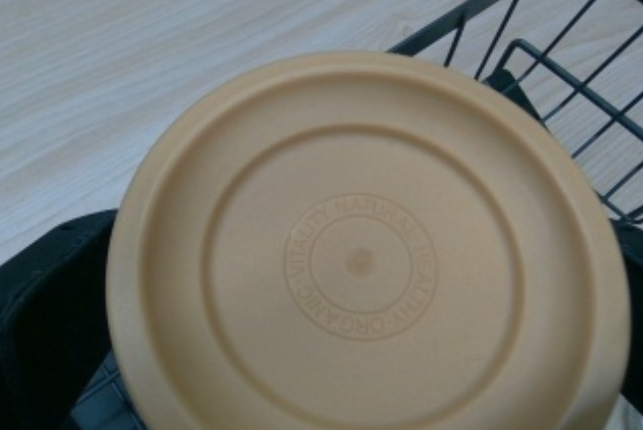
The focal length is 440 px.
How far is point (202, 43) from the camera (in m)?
0.256
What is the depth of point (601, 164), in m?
0.233
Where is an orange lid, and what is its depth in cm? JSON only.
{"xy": [369, 292], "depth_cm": 6.4}
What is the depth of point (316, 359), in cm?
6.1
